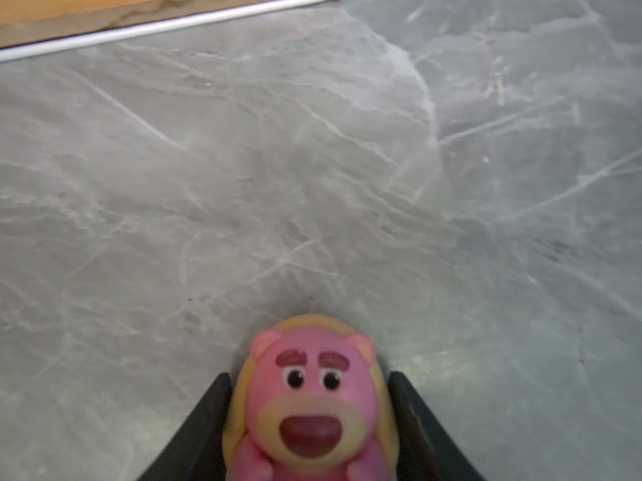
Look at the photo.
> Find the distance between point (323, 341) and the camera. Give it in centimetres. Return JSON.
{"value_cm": 7.7}
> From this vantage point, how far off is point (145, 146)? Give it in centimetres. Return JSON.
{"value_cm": 11.4}
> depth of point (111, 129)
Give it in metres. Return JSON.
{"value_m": 0.115}
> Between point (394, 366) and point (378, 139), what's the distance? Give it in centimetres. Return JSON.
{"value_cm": 8.7}
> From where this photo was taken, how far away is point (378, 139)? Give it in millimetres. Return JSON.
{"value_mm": 119}
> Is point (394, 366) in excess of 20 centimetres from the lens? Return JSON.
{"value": false}
